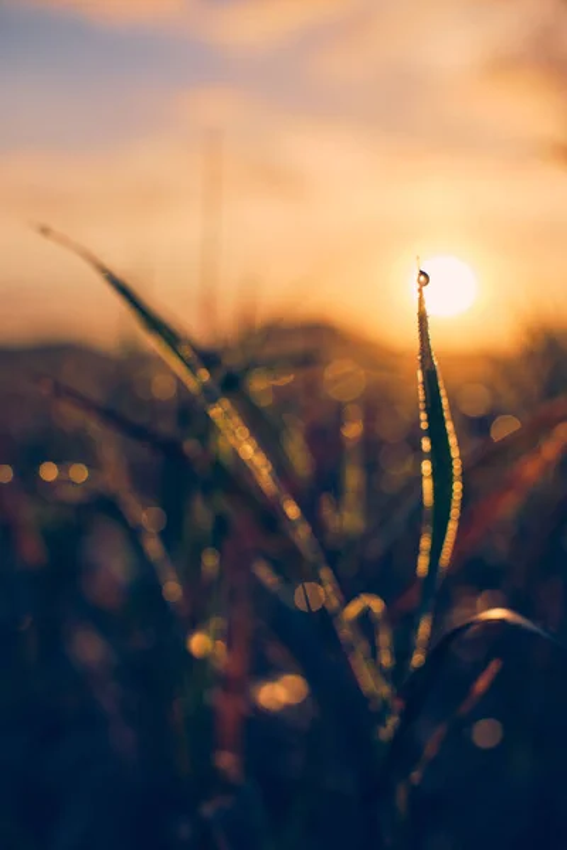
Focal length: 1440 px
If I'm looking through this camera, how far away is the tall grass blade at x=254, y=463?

Roughly 28.8 cm.

